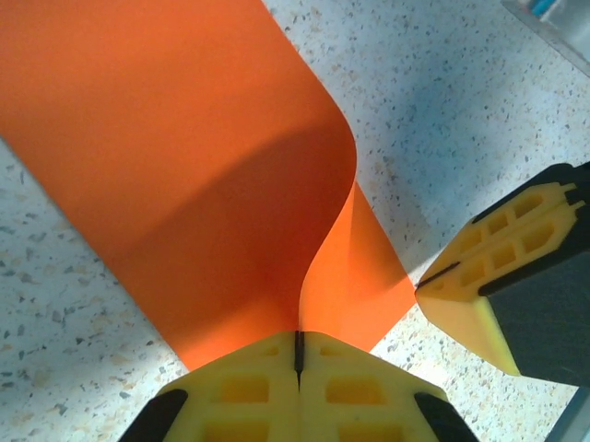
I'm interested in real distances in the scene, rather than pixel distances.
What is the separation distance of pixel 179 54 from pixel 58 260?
78 millimetres

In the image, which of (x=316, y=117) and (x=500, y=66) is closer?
(x=316, y=117)

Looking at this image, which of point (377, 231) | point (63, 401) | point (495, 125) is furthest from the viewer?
point (495, 125)

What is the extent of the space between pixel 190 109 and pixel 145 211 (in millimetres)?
39

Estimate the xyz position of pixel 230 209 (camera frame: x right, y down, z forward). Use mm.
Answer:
(-23, -4, 131)

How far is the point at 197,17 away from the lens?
126 millimetres

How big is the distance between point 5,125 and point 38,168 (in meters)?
0.014

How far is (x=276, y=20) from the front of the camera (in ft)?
0.458

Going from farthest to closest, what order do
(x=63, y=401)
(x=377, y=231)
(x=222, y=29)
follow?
(x=377, y=231) > (x=222, y=29) > (x=63, y=401)

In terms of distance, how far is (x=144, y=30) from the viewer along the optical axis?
118 millimetres

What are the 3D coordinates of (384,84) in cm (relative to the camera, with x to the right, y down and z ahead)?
(4.1, -6.2, 16.3)

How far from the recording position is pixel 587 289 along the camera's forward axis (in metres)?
0.094

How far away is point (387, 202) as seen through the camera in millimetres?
164

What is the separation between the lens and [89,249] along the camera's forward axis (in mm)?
111

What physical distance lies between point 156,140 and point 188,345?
2.79 inches

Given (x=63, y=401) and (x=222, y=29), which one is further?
(x=222, y=29)

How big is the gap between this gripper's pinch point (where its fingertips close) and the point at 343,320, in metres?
0.062

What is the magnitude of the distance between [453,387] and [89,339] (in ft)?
0.553

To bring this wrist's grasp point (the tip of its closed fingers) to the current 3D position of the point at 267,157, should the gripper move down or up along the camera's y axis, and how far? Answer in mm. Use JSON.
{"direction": "up", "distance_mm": 58}

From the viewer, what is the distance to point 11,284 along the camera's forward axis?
0.102 m

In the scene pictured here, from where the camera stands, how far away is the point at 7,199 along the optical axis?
10.2 centimetres

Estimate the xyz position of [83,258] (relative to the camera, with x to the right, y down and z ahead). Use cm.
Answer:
(-6.5, 1.2, 11.0)

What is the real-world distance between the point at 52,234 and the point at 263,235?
6.8cm

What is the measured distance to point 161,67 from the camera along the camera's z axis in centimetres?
12.1

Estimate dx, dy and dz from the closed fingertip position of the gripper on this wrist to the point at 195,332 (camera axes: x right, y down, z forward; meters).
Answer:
(-0.036, 0.005, 0.032)

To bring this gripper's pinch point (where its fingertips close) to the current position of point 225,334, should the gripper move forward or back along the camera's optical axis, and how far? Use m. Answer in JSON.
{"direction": "forward", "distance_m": 0.036}
